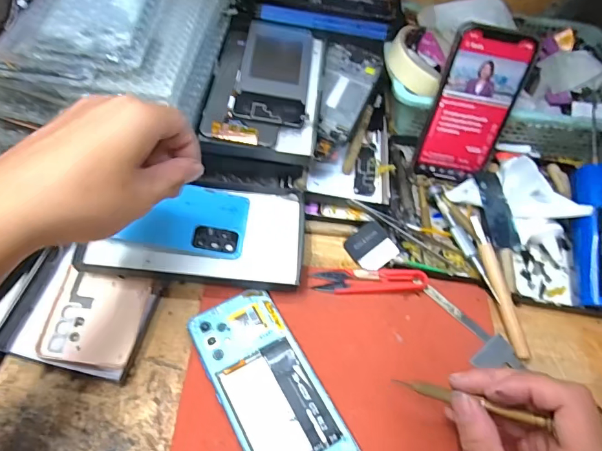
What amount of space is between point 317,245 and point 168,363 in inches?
6.67

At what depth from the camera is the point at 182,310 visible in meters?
0.347

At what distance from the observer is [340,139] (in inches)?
16.02

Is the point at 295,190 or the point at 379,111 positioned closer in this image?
the point at 295,190

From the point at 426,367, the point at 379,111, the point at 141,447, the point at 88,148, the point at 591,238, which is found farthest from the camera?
the point at 379,111

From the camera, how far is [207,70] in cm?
38.9

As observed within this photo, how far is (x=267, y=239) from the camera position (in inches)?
14.67

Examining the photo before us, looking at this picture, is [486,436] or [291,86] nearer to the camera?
[486,436]

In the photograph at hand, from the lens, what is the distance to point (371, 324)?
35.2cm

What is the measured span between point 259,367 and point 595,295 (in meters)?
0.288

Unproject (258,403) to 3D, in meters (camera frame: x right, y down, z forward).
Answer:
(-0.032, 0.131, 0.303)

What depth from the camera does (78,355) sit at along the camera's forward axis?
12.28 inches

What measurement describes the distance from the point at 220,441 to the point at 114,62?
0.279 meters

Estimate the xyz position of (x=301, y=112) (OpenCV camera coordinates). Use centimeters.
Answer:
(0.0, -10.6, 38.6)

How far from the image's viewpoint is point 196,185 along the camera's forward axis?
393 millimetres

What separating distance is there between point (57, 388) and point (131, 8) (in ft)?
0.983

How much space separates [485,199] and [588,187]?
83 millimetres

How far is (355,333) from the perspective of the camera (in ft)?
1.132

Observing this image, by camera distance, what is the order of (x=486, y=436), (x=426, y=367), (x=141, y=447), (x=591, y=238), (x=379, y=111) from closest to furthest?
(x=486, y=436)
(x=141, y=447)
(x=426, y=367)
(x=591, y=238)
(x=379, y=111)

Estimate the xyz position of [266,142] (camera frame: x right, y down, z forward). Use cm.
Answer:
(-3.2, -7.4, 36.8)

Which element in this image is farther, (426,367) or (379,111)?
(379,111)

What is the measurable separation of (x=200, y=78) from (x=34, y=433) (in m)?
0.315

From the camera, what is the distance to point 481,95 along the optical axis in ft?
1.315
